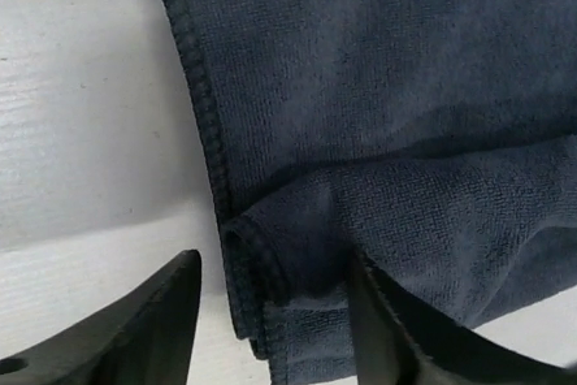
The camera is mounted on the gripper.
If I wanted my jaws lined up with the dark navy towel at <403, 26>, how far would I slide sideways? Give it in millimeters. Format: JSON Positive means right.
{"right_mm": 38}
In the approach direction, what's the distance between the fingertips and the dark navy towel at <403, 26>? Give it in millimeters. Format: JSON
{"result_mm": 50}
